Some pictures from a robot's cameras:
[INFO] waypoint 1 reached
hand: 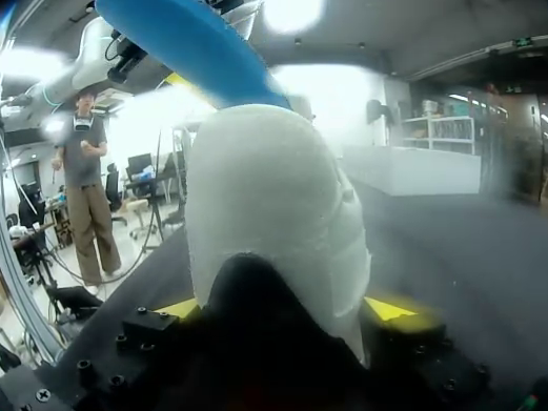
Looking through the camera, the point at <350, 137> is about 4.48 meters away.
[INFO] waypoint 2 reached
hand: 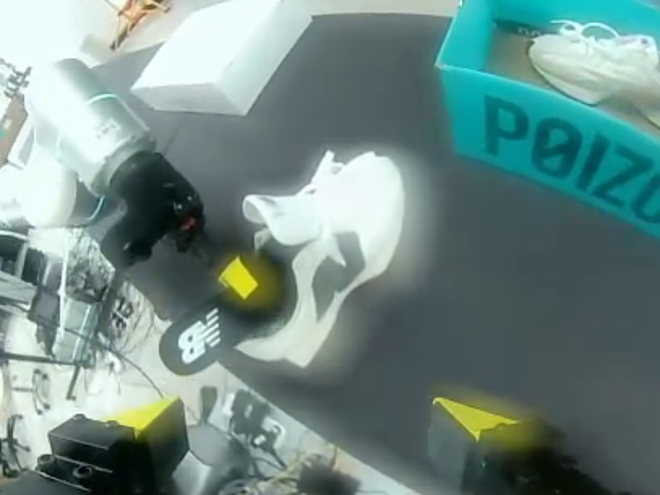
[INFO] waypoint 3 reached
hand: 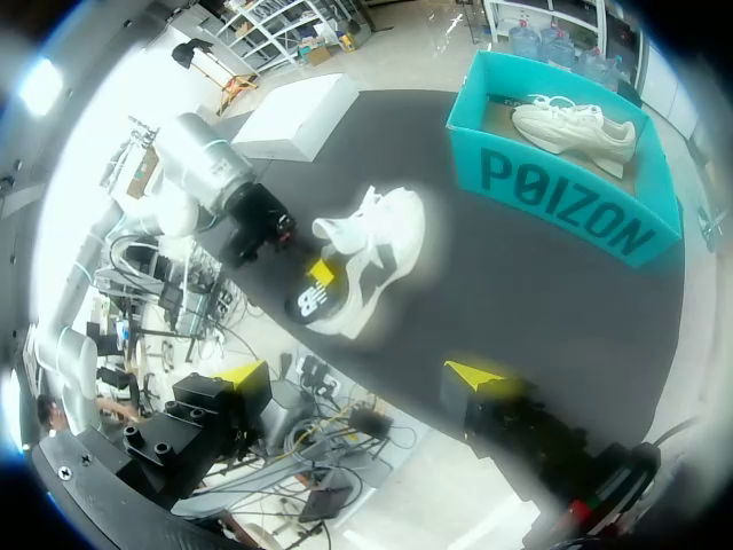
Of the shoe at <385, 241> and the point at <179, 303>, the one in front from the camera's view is the shoe at <385, 241>.
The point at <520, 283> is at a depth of 0.33 meters.
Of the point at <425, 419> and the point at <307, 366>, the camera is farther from the point at <307, 366>.
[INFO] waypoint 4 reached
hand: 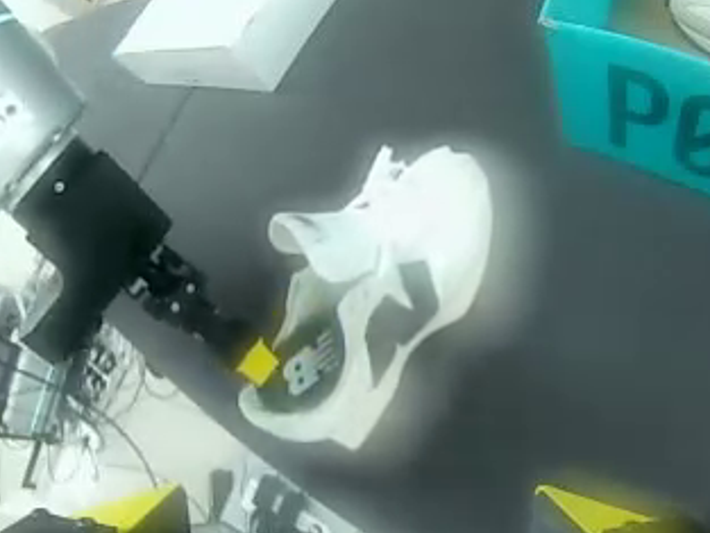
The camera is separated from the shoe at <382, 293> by 0.36 meters.
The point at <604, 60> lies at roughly 0.28 meters from the camera.
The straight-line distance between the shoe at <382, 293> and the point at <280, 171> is 0.27 meters.
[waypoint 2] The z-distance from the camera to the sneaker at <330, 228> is 0.36 meters.
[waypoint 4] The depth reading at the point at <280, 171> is 0.57 meters.
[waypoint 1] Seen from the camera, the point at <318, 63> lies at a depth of 4.01 meters.
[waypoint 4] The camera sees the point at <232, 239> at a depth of 0.57 meters.
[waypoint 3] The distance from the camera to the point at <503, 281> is 0.34 meters.
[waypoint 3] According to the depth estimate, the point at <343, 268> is 0.36 meters from the camera.
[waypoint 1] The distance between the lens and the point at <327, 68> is 4.05 meters.
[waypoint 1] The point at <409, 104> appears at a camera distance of 4.20 meters.
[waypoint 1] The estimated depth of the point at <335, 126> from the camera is 4.42 meters.
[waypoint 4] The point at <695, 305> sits 0.32 meters from the camera.
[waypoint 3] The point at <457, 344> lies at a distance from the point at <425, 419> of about 0.14 meters.
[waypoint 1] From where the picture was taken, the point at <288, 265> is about 0.07 meters away.
